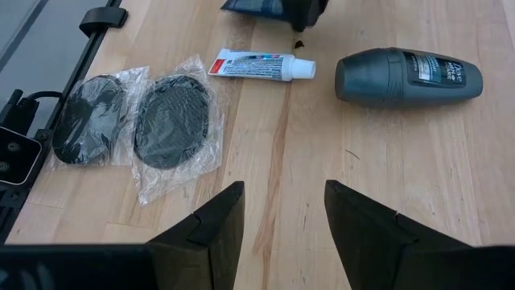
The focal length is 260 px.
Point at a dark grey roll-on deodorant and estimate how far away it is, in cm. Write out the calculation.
Location: (408, 76)
Edges: (335, 77), (482, 77)
Size in the image = 482 − 335 = 147 px
True size ≈ 11.0 cm
Distance from the camera = focal length × true size / size in the image = 260 × 11.0 / 147 = 19.5 cm
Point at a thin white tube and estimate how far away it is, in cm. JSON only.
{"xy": [261, 65], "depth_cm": 23.9}
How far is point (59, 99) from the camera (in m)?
0.283
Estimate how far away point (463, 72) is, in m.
0.194
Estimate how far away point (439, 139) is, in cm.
20.3
